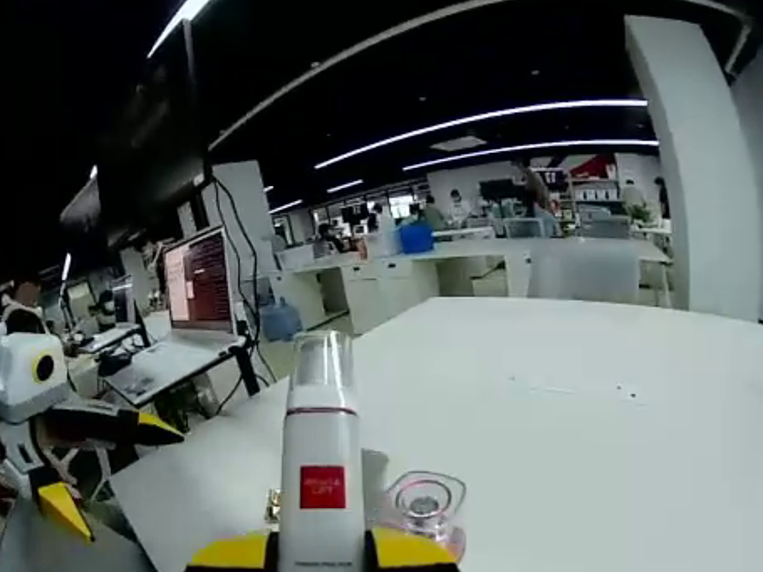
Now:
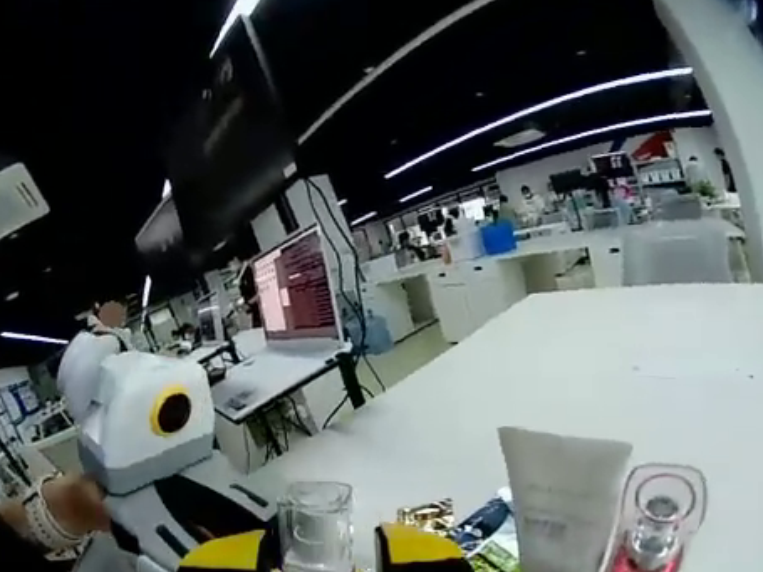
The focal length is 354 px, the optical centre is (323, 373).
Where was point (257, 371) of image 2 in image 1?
[159, 358]
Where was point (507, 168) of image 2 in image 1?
[440, 170]
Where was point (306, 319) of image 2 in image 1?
[206, 312]
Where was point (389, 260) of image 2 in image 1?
[307, 250]
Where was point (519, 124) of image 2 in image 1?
[458, 131]
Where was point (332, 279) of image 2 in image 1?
[233, 276]
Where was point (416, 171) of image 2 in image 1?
[347, 165]
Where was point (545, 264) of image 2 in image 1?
[461, 267]
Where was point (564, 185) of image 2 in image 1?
[494, 192]
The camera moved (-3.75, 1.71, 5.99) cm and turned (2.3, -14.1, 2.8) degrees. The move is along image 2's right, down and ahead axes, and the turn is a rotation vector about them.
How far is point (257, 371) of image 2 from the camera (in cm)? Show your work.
Same point in image 1: (159, 358)
Lens distortion: too large to triangulate
Estimated depth: about 74.1 cm
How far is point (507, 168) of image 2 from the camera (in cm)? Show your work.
Same point in image 1: (440, 170)
Lens distortion: too large to triangulate
Estimated depth: about 440.0 cm
